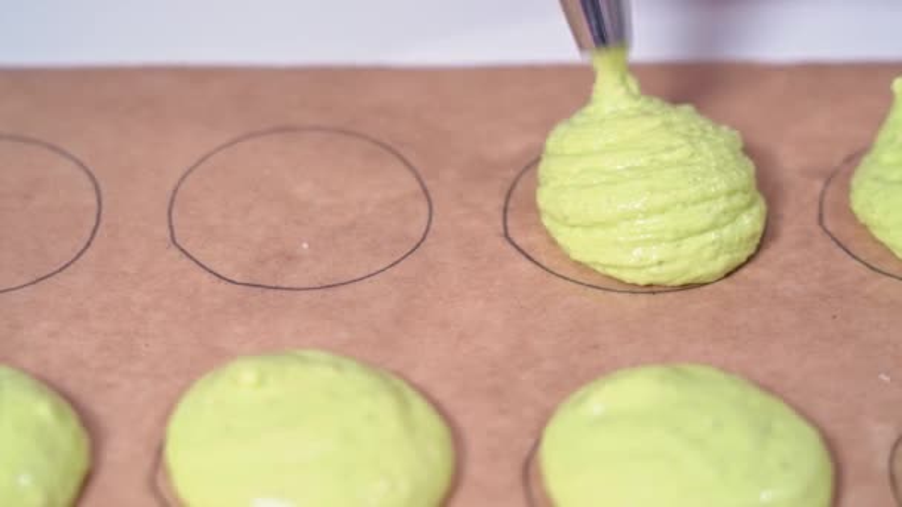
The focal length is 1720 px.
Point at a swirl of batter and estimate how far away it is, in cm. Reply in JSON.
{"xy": [647, 186], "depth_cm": 23.4}
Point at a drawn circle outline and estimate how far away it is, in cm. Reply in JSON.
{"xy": [300, 131], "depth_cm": 26.4}
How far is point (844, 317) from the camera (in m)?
0.233
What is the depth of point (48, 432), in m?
0.214
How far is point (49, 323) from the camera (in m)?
0.234
